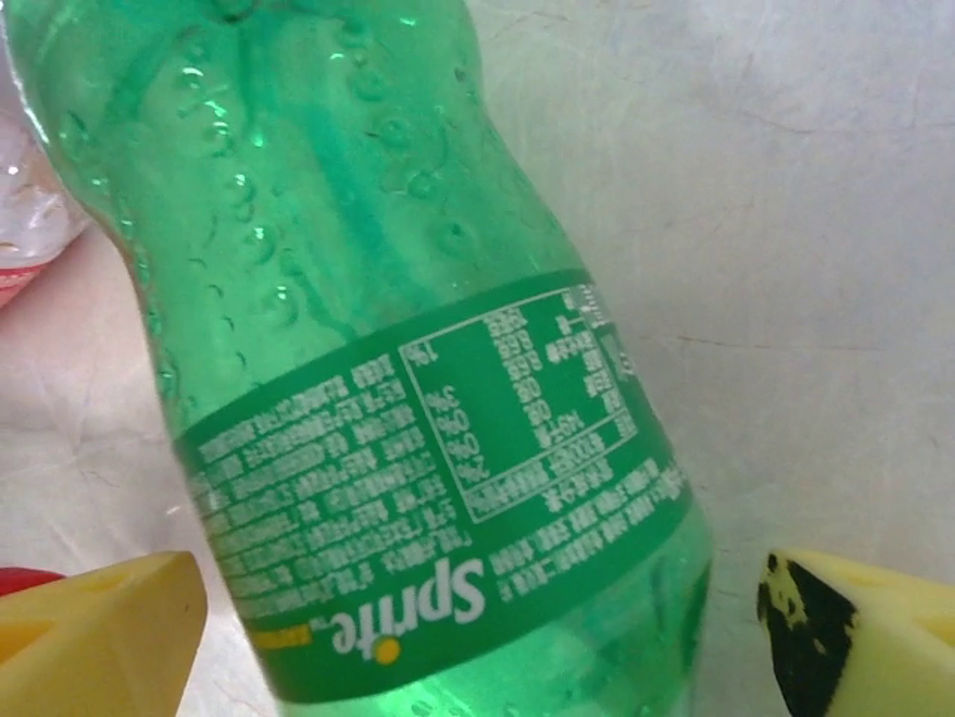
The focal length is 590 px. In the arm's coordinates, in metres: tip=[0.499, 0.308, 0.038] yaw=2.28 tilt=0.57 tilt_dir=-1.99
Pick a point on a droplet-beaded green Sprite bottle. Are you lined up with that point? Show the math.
Droplet-beaded green Sprite bottle: pixel (434, 375)
Going straight down, the gripper lands at: (479, 581)
Offset right in the image ~ 0.006 m, after correcting for the viewing angle (in raw pixels, the point is left of the landing spot)
Offset up in the image ~ 0.032 m
Image right, in the arm's axes = (cos(yaw), sin(yaw)) = (cos(2.28), sin(2.28)) = (-0.651, 0.759)
Image up, in the arm's axes = (-sin(yaw), cos(yaw)) = (-0.759, -0.651)
Move = offset right * image right + offset up * image up = 0.006 * (-0.651, 0.759) + 0.032 * (-0.759, -0.651) = (-0.028, -0.016) m
New position = tip + move = (0.499, 0.308) + (-0.028, -0.016) = (0.471, 0.292) m
Length of the move = sqrt((-0.028)**2 + (-0.016)**2) = 0.032 m
Lined up (within 0.02 m)? 0.032 >= 0.02, so no
